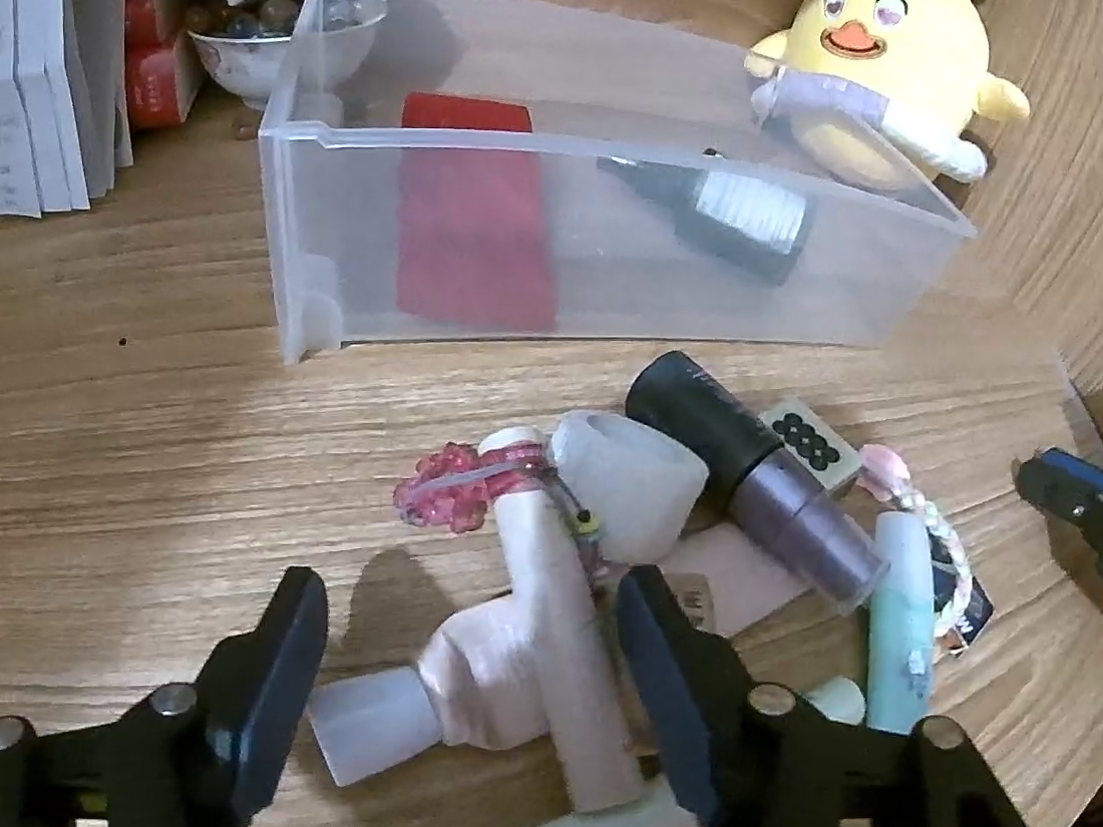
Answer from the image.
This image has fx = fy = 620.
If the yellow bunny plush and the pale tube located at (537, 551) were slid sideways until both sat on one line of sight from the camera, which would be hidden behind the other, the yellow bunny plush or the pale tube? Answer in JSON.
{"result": "the yellow bunny plush"}
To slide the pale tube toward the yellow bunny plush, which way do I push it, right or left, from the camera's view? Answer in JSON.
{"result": "right"}
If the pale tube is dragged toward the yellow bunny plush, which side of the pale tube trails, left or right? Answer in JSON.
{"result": "left"}
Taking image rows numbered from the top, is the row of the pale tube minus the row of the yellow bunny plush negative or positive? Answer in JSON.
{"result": "positive"}
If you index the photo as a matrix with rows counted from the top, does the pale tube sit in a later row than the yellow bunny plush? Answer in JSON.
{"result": "yes"}
